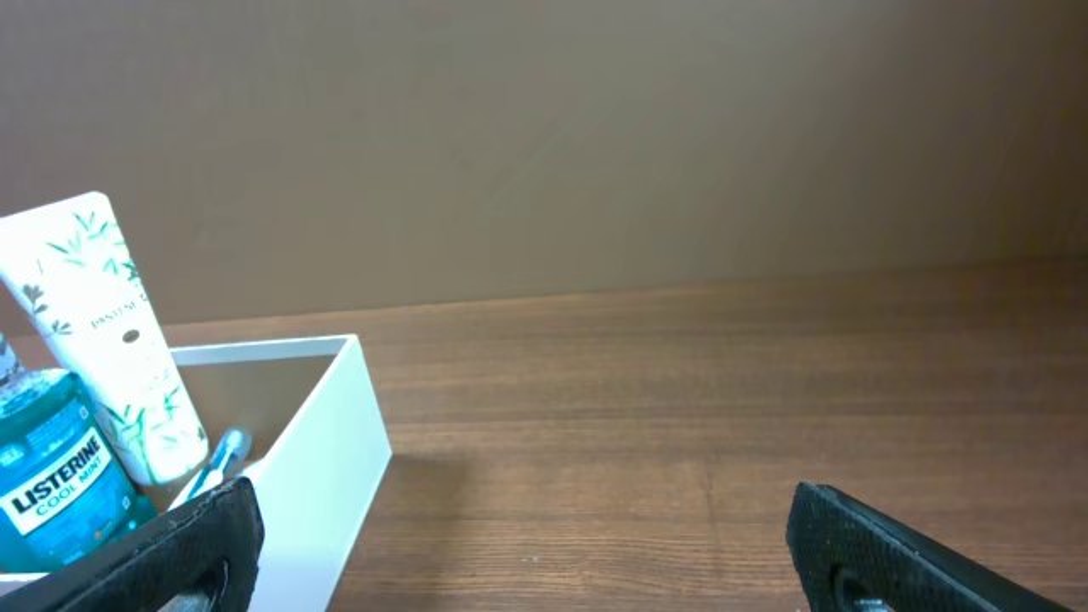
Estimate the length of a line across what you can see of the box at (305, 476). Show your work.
Physical size ≈ 16.3 cm
Opposite edges: (264, 342), (337, 579)
Size in the image = sqrt((337 - 264)^2 + (579 - 342)^2) = 248 px
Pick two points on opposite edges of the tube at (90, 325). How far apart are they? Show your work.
Physical size ≈ 18.3 cm
Opposite edges: (41, 207), (156, 483)
Size in the image = sqrt((156 - 41)^2 + (483 - 207)^2) = 299 px
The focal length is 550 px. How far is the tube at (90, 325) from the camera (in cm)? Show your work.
Distance from the camera = focal length * physical size / size in the image = 550 * 18.3 / 299 = 33.7 cm
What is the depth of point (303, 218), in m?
0.608
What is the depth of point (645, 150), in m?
0.547
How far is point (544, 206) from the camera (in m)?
0.582
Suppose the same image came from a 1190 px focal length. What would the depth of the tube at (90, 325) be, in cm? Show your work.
Distance from the camera = focal length * physical size / size in the image = 1190 * 18.3 / 299 = 72.8 cm
